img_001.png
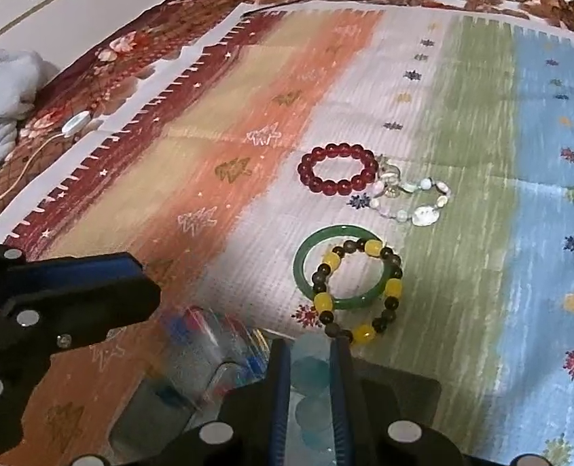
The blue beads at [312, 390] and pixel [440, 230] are 9 inches apart.
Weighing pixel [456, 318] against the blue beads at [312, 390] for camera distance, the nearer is the blue beads at [312, 390].
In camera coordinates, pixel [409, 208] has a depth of 13 inches.
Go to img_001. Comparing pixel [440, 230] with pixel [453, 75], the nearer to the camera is pixel [440, 230].
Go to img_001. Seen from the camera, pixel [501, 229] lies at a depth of 12 inches.
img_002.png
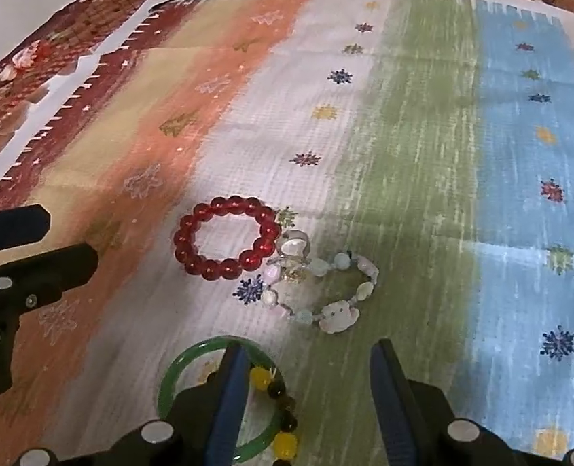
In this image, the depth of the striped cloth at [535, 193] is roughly 10 inches.
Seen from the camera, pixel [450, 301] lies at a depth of 9 inches.
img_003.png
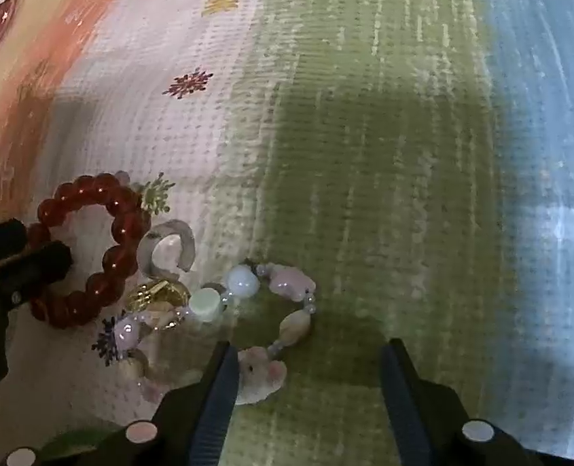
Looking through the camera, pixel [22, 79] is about 10 inches away.
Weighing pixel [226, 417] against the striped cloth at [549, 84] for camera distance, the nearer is pixel [226, 417].
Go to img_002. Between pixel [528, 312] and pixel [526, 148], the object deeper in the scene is pixel [526, 148].
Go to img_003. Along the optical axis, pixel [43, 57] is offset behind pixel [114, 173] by 3 inches.
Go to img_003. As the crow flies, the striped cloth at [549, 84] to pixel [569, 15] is 2 inches.
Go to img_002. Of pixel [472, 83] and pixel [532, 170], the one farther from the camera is pixel [472, 83].
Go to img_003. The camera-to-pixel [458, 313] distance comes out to 5 inches.
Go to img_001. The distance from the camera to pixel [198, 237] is 14 inches.
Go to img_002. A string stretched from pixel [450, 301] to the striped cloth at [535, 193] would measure 4 inches.
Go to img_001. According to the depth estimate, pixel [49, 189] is 18 inches from the camera.
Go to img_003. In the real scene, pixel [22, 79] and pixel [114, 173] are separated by 6 inches, point to point.
